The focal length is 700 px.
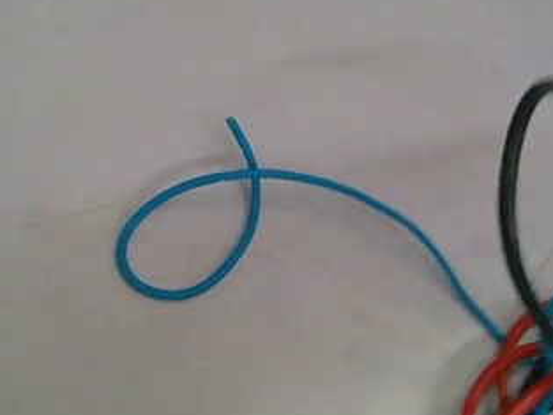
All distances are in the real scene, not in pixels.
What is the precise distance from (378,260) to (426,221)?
0.73 inches

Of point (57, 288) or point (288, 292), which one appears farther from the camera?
point (288, 292)

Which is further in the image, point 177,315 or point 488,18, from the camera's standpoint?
point 488,18

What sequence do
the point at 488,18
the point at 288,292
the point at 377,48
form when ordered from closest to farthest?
the point at 288,292 < the point at 377,48 < the point at 488,18

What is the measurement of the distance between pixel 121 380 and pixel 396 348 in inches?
2.44

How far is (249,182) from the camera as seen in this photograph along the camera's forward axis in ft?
0.492

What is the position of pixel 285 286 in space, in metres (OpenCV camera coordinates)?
(0.002, 0.017, 0.146)

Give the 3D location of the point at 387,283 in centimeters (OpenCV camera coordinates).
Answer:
(2.6, 1.7, 15.8)

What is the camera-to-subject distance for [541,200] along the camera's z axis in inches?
7.46

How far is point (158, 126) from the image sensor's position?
14.4 cm

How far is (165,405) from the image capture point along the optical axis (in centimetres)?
12.8

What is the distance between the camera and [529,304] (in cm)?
15.7

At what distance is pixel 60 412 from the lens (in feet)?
0.393

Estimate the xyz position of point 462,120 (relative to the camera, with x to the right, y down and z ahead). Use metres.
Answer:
(0.049, -0.023, 0.184)

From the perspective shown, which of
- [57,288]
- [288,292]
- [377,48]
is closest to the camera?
[57,288]

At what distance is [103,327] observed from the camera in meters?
0.127

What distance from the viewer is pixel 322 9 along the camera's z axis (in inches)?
6.81

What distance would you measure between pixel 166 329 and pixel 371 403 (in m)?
0.048

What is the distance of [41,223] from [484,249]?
0.107 meters

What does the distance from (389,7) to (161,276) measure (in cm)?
9.7

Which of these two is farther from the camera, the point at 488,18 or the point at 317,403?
the point at 488,18

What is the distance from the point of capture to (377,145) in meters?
0.169

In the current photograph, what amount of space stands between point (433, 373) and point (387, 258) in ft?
0.093
